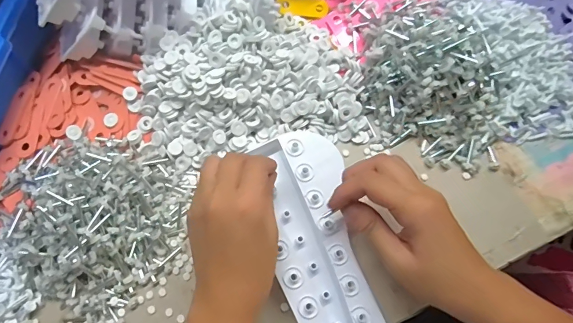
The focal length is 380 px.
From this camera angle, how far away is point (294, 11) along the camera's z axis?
1.514ft

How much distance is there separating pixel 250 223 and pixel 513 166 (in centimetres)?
32.1

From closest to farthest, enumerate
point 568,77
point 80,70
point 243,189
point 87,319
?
1. point 243,189
2. point 87,319
3. point 80,70
4. point 568,77

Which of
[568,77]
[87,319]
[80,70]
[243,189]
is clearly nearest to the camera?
[243,189]

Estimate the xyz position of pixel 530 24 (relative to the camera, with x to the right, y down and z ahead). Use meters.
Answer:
(0.262, -0.151, 0.445)

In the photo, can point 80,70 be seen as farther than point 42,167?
Yes

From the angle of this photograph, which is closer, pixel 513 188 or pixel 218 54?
pixel 218 54

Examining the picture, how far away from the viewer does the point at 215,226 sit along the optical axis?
0.949 ft

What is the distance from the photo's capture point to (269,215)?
0.309m

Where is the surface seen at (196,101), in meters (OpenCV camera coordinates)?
(-0.096, -0.063, 0.385)

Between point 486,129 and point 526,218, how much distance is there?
3.92 inches

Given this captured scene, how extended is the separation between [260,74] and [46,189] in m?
0.240

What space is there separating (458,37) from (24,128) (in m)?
0.465

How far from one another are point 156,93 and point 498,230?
1.254 feet

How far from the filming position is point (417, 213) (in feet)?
0.974

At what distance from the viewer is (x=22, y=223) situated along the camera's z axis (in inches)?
13.50

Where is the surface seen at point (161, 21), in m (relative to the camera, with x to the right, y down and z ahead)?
(-0.147, -0.164, 0.419)

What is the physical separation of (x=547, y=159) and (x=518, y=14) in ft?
0.538

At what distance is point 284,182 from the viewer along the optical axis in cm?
39.8

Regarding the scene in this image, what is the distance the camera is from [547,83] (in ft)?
1.502

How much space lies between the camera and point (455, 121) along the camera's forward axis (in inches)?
17.02

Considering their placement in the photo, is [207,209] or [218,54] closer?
[207,209]

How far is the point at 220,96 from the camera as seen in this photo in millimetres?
385
